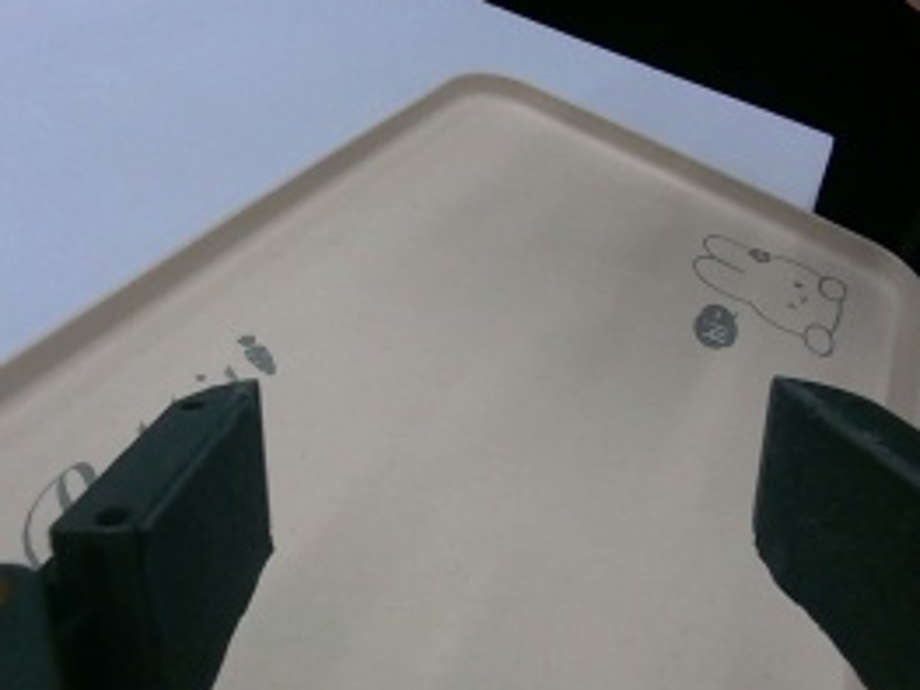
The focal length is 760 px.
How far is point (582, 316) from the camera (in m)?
0.315
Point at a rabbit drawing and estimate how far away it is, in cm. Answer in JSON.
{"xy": [767, 292], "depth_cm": 35.7}
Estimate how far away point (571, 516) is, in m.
0.245
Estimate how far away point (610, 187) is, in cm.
39.1
